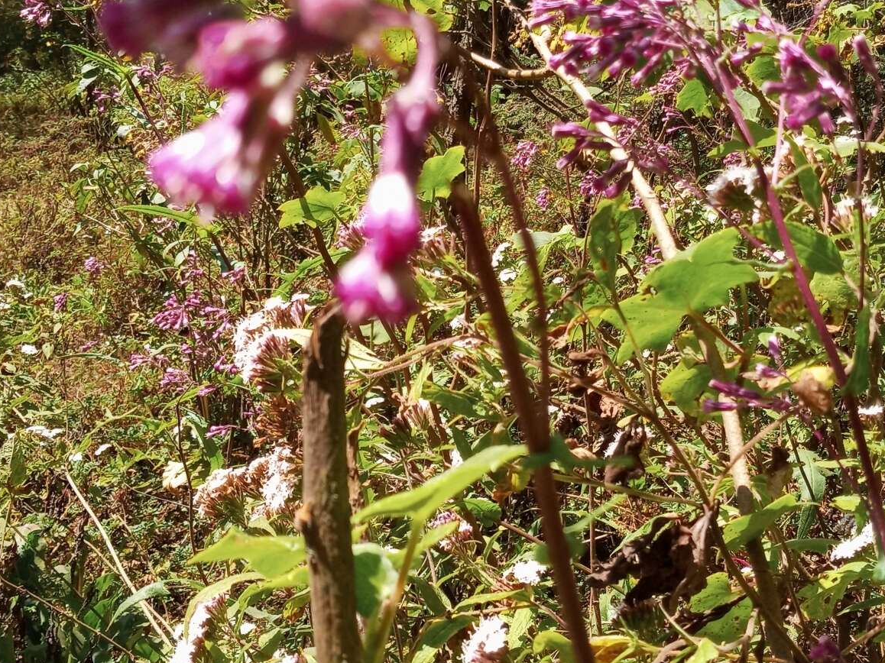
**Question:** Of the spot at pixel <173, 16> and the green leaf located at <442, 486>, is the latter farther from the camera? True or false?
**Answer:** True

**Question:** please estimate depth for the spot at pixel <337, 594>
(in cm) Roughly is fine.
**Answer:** 76 centimetres

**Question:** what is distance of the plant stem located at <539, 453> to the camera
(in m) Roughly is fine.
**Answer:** 0.76 metres

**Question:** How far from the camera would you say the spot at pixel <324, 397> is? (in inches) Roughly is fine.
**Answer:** 30 inches

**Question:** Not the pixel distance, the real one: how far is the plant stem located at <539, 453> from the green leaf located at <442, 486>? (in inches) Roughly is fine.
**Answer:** 2 inches

